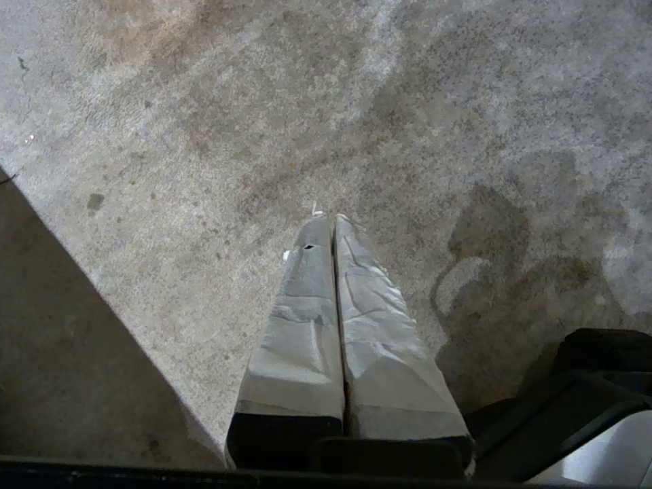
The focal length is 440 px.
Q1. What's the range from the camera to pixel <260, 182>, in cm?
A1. 54.3 cm, roughly.

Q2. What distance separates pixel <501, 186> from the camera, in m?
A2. Roughly 0.559 m from the viewpoint.

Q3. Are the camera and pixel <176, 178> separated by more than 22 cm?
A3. Yes.

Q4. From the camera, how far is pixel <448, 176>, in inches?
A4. I'd estimate 21.8 in.

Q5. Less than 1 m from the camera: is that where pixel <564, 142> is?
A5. Yes.

